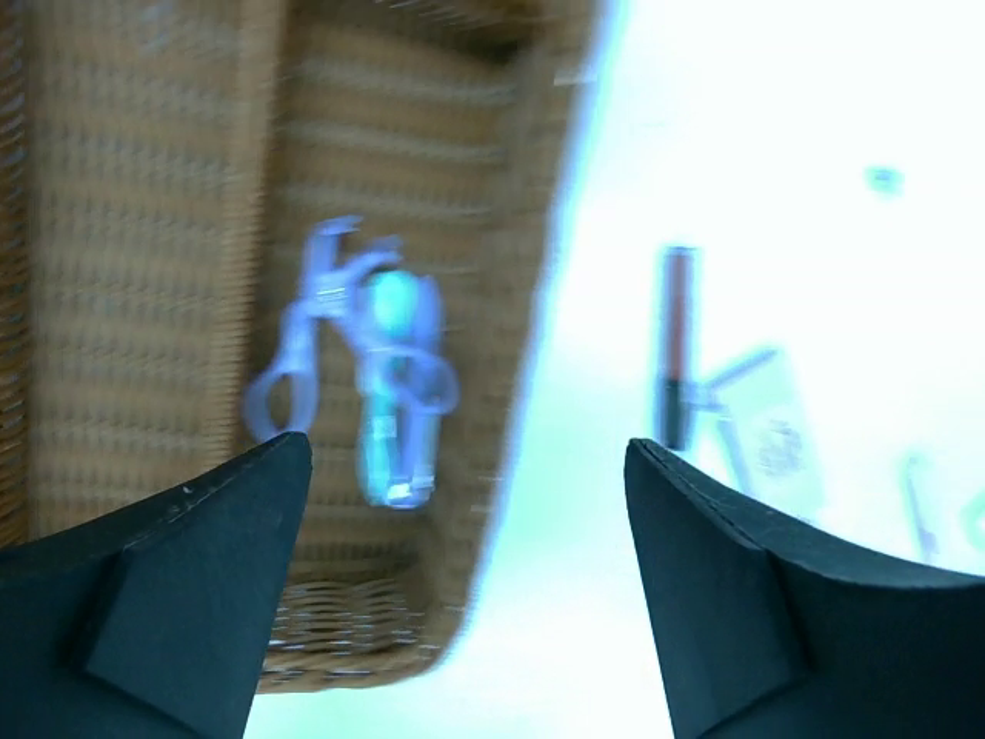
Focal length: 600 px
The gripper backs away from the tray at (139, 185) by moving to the right.
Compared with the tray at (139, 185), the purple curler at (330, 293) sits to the right in the photo.
